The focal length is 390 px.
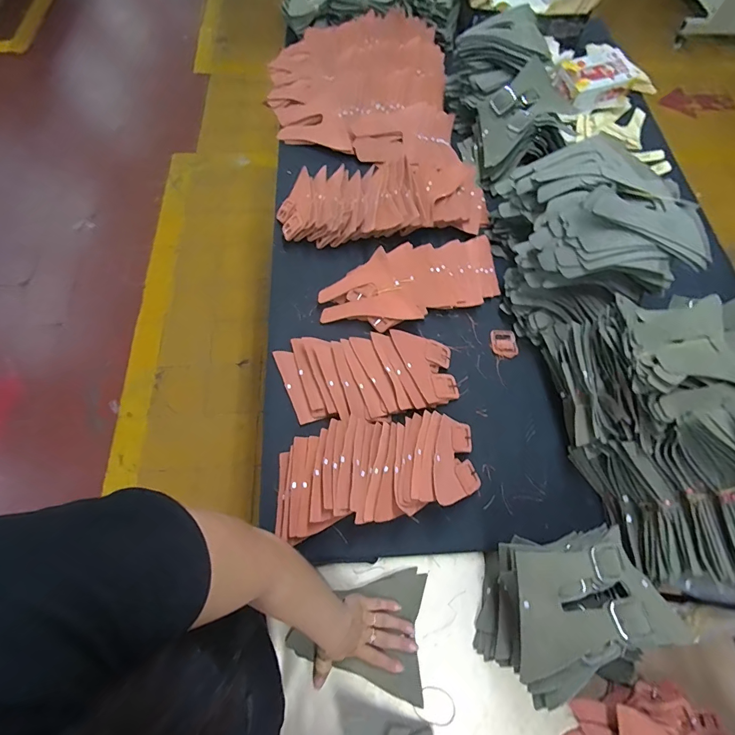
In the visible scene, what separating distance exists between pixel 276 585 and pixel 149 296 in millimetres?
1565

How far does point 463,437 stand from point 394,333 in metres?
0.22

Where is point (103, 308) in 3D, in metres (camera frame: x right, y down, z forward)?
(-1.113, -0.249, 1.658)

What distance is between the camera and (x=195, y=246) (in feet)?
5.79

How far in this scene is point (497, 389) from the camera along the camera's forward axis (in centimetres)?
71.4

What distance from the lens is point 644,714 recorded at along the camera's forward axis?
507mm

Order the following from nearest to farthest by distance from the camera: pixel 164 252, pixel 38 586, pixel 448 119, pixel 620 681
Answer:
pixel 38 586, pixel 620 681, pixel 448 119, pixel 164 252

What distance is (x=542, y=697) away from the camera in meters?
0.47

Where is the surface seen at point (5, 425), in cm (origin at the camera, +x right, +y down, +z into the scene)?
(-120.2, 19.4, 130.5)

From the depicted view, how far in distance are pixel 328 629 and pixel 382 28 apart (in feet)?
4.36

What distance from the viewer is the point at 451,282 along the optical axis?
77.9 cm

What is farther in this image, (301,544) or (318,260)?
(318,260)

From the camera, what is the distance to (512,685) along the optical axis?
0.56m

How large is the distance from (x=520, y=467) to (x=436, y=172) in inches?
25.20

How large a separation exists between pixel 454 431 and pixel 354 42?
40.21 inches

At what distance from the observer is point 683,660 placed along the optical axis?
591 millimetres

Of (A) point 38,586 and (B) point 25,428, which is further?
(B) point 25,428

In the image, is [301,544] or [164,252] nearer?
[301,544]

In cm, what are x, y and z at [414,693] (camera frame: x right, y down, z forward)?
(6.7, 46.1, 55.5)

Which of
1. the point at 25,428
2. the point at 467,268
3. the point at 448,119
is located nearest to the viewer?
the point at 467,268

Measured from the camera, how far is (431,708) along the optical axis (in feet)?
1.81

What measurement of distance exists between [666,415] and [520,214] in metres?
0.45

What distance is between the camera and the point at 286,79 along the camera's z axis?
99.9 cm
